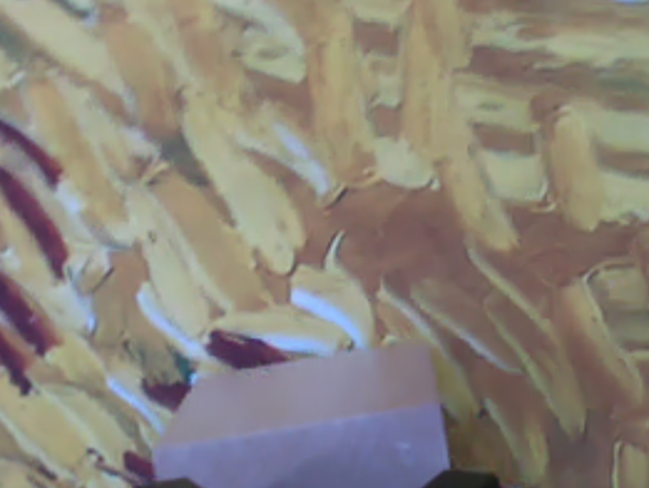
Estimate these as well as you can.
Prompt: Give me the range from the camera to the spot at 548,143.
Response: Approx. 28.8 centimetres

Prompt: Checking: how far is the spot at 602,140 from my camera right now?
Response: Approx. 28.8 centimetres

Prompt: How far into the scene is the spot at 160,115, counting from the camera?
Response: Approx. 28.7 centimetres

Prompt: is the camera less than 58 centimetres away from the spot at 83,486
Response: Yes

